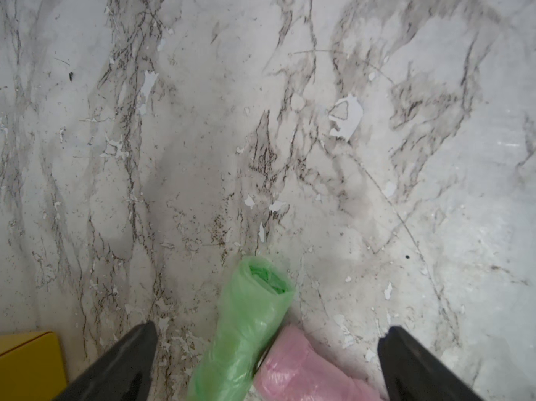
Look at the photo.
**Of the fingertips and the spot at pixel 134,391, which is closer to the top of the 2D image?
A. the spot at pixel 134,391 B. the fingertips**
B.

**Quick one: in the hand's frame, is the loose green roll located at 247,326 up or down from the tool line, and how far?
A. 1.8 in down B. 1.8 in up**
A.

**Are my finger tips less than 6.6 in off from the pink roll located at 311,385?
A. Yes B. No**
A.

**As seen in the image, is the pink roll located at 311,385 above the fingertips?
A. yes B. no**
B.

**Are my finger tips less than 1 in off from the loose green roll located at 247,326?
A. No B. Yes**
A.

